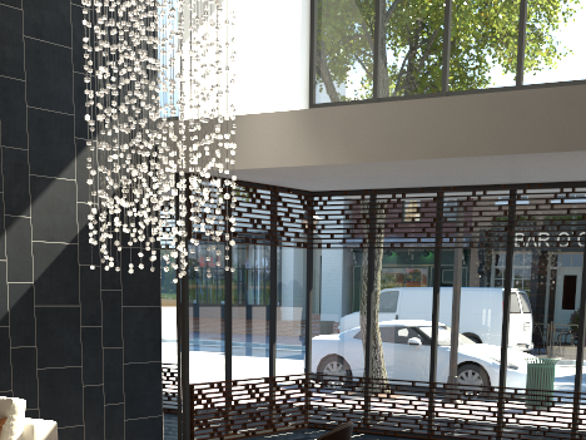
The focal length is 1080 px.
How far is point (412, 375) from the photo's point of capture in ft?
41.1

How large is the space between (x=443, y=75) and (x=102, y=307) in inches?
181

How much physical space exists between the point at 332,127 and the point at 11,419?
4.31 metres

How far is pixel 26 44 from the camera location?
10094 mm

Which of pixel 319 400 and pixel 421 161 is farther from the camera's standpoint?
pixel 319 400

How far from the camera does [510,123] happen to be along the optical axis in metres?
9.55

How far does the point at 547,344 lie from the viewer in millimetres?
11601

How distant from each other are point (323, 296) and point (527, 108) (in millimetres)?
4503

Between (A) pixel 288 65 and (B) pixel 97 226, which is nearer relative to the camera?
(B) pixel 97 226

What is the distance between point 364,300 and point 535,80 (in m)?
3.00

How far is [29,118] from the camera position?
10.1 m

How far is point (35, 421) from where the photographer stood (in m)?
7.89

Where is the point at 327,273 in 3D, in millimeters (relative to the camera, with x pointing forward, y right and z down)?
(13291, 411, 633)

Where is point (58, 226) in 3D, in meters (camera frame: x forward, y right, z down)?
(10.23, -2.12, 0.08)

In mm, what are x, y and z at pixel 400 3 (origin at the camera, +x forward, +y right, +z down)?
(12955, 1181, -2255)

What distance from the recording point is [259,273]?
41.6ft

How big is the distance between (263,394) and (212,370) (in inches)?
34.1

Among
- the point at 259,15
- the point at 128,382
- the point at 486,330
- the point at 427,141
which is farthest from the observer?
the point at 259,15

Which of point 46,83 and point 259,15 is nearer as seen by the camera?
point 46,83

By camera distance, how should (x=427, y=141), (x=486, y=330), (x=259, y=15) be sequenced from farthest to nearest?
(x=259, y=15), (x=486, y=330), (x=427, y=141)

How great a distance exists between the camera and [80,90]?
10.6 metres

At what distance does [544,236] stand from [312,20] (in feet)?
12.7

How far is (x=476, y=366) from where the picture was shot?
12.1 m
